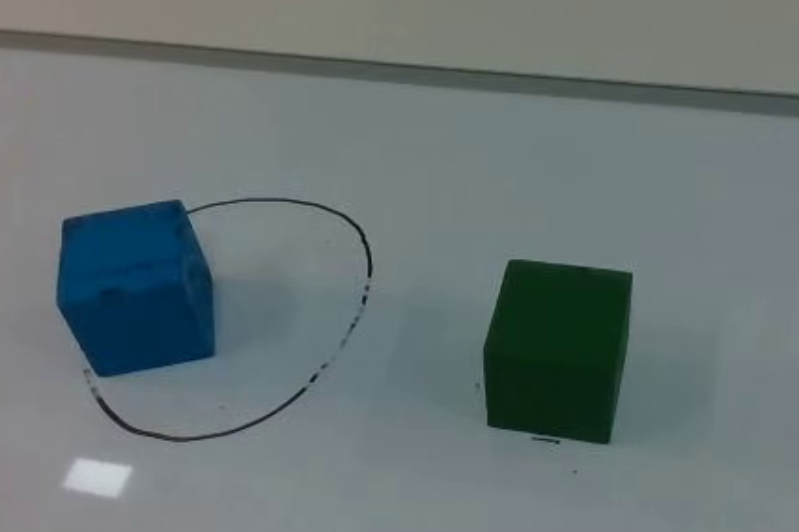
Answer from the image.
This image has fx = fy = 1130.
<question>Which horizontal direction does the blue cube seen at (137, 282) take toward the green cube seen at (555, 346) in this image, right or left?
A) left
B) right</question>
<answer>B</answer>
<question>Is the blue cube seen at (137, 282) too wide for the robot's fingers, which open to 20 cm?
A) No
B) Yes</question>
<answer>A</answer>
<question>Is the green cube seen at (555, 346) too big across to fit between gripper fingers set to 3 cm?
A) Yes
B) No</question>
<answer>A</answer>
